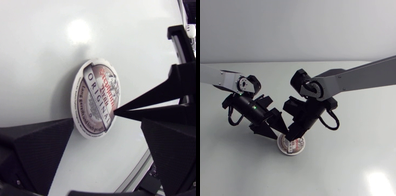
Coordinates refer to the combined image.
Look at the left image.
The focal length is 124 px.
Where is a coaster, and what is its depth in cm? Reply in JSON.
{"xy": [95, 98], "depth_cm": 14.1}
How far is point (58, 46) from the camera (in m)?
0.11
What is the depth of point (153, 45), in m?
0.28
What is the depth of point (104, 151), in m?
0.18
